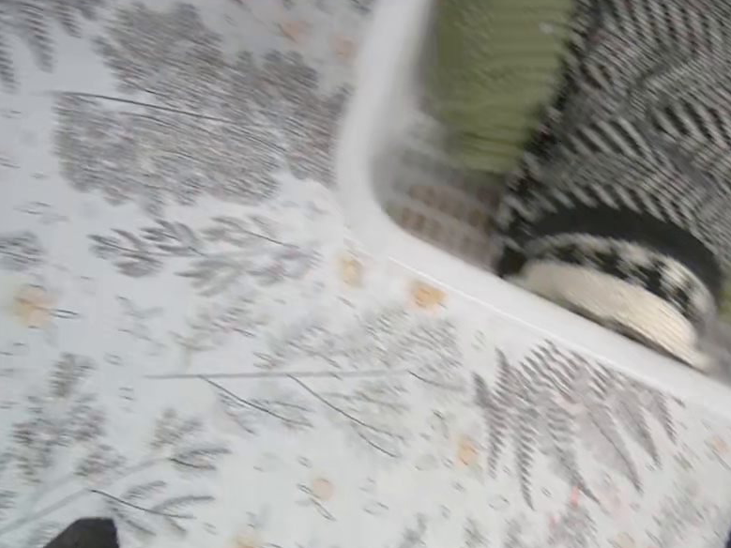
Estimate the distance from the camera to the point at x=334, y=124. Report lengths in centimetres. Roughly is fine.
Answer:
35 centimetres.
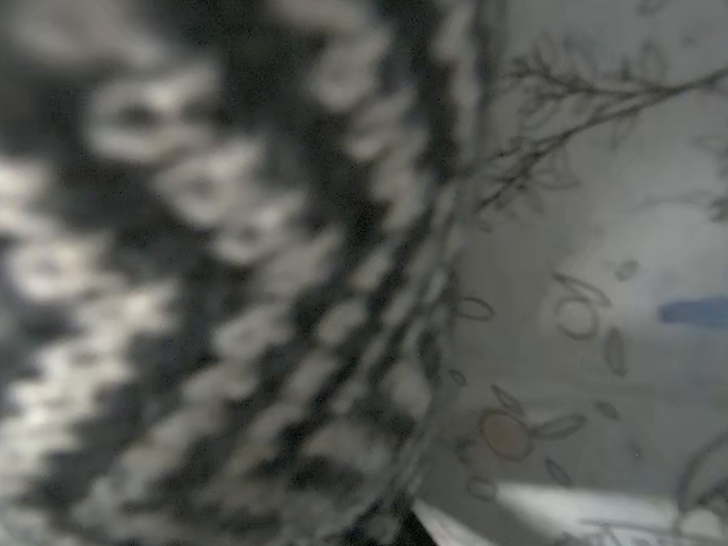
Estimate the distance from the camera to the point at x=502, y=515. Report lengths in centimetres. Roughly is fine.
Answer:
10 centimetres.
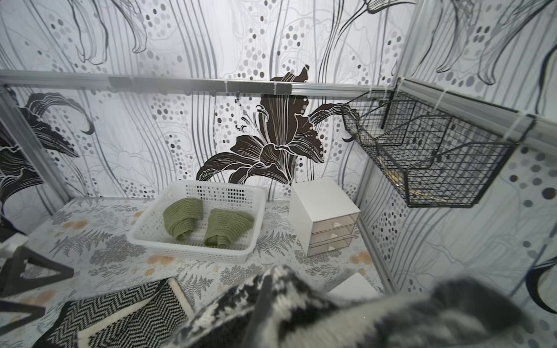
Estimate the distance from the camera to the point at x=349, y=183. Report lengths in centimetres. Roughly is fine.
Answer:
80 centimetres.
